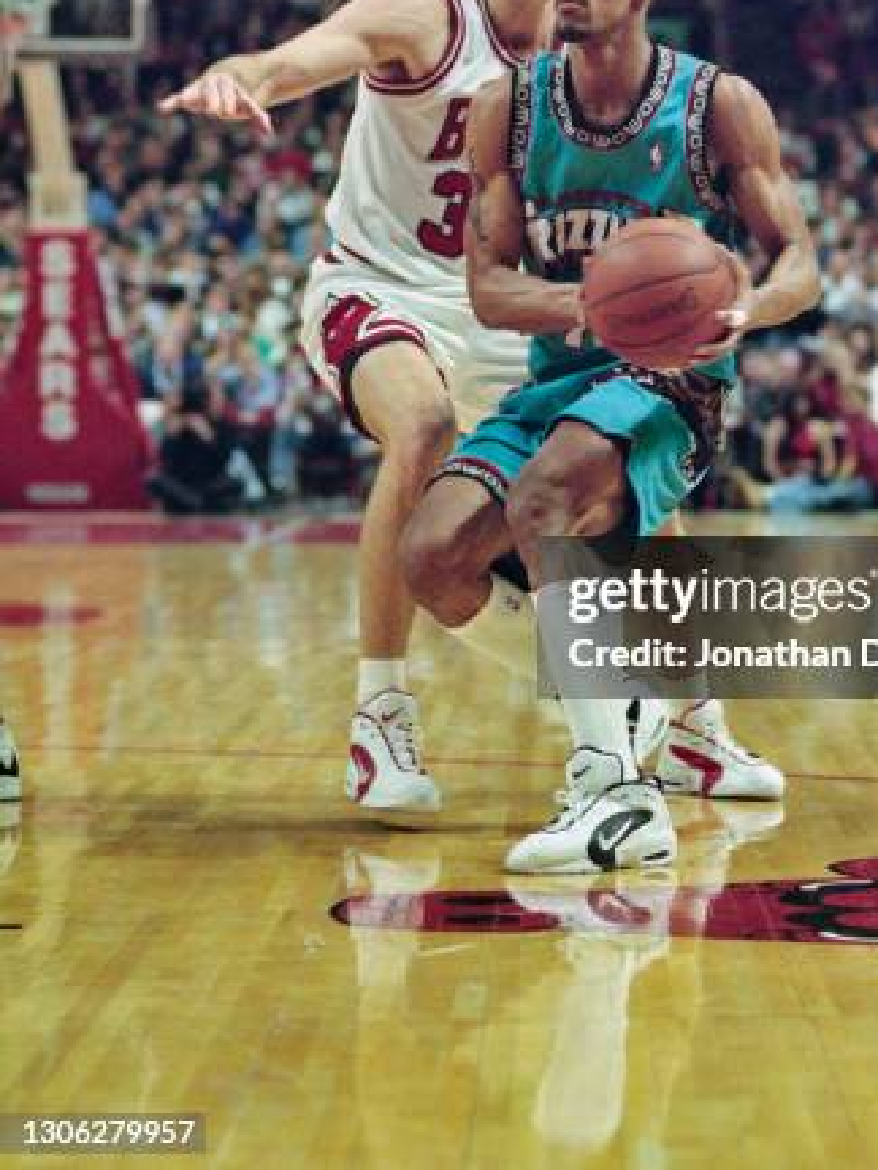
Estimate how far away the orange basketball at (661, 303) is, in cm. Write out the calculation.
Opposite edges: (581, 290), (741, 290)
Real size ≈ 29.8 cm
Apparent size = 741 - 581 = 160 px
Focal length ≈ 2390 px
Distance from the camera = focal length · real size / apparent size = 2390 · 29.8 / 160 = 445.1 cm
